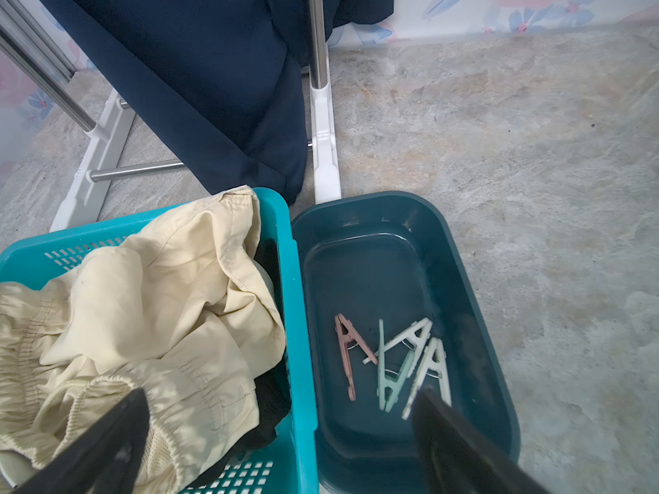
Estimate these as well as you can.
Straight-line distance, the dark bin at <440, 272> to the teal basket at <276, 222>? Roughly is fine.
177 mm
Who is nearer to the camera, the surface at <133, 463> or the surface at <262, 272>?
the surface at <133, 463>
What distance separates the surface at <33, 329> from the surface at <550, 393>? Roughly is fine.
486 mm
Depth to the teal basket at <276, 222>, please. Roughly is fine.
269 mm
From where this photo was taken, how far away is the surface at <33, 329>? Roughly is fine.
219 mm
Compute the depth of the dark bin at <440, 272> in camera coordinates. Roughly is fine.
307 mm
Out of the surface at <550, 393> and the surface at <273, 386>, which one is the farther away?
the surface at <550, 393>
I need to know which is nearer the camera, the surface at <520, 408> or the surface at <168, 217>.
the surface at <168, 217>
